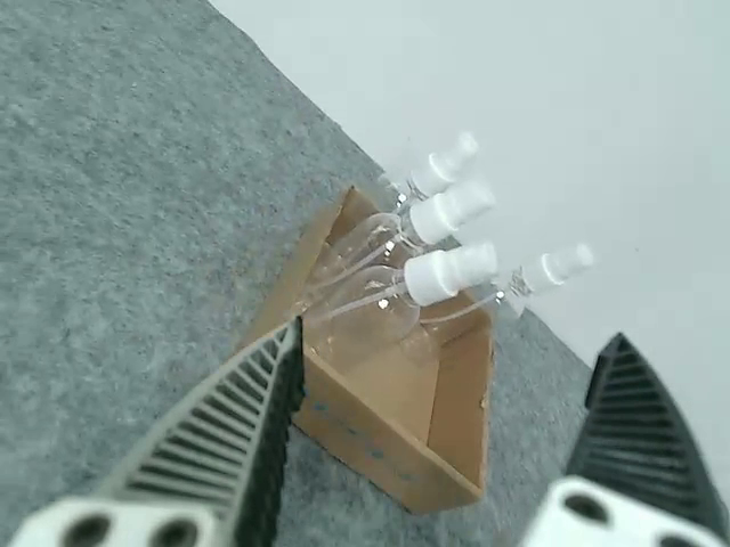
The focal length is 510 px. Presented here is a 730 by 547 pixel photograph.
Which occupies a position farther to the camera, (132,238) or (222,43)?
(222,43)

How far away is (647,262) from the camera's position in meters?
0.501

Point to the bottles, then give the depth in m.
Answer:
[451,271], 0.239 m

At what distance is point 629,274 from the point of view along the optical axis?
1.687ft

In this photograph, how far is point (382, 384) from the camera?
31.7 cm

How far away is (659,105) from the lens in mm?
413

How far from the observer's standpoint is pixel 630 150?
44.1 cm

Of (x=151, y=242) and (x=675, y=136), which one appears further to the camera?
(x=675, y=136)

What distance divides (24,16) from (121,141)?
0.086 meters

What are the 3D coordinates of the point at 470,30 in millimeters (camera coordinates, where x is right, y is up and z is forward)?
(87, 199, 416)

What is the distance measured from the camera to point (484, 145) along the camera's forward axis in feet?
1.548

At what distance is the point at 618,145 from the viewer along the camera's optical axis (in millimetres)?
440

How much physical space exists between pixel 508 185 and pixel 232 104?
10.63 inches

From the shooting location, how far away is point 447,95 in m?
0.453

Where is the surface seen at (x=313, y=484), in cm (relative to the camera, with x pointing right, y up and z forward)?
(-2.4, -10.3, 25.5)

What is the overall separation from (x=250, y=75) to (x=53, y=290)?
21.9cm

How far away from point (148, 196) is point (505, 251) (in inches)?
14.68

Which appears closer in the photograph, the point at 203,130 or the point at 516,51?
the point at 203,130

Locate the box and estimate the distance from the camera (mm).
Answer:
(365, 446), 261 mm
